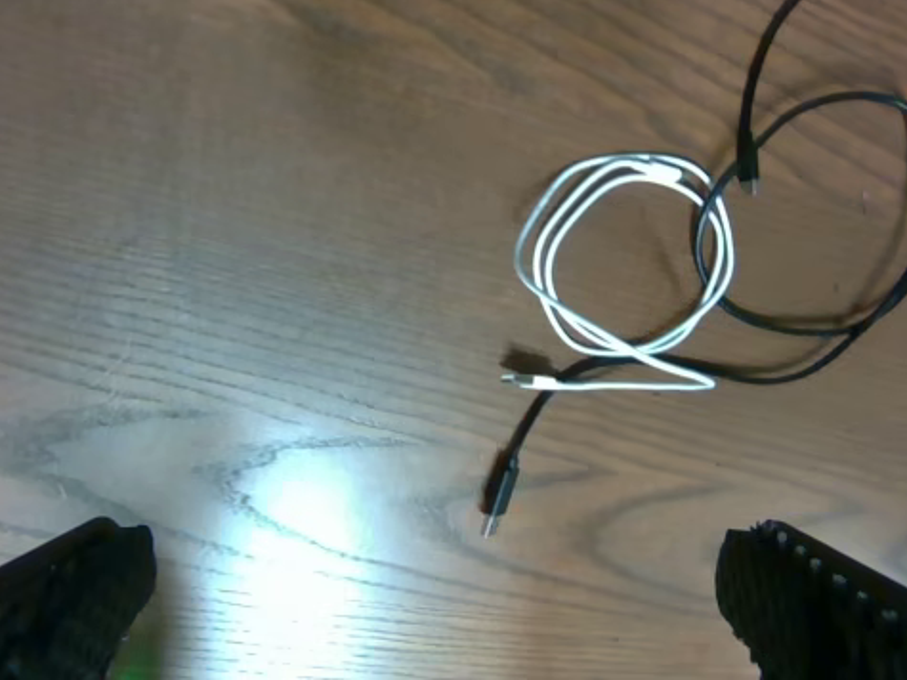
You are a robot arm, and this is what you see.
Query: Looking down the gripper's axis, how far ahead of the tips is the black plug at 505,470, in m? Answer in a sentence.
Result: Ignoring sideways offset, the black plug at 505,470 is ahead of the fingertips along the gripper's pointing direction by 0.201 m.
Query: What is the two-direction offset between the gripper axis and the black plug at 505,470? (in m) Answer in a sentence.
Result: The alignment correction needed for the black plug at 505,470 in the gripper's own frame is 0.036 m to the right and 0.142 m down.
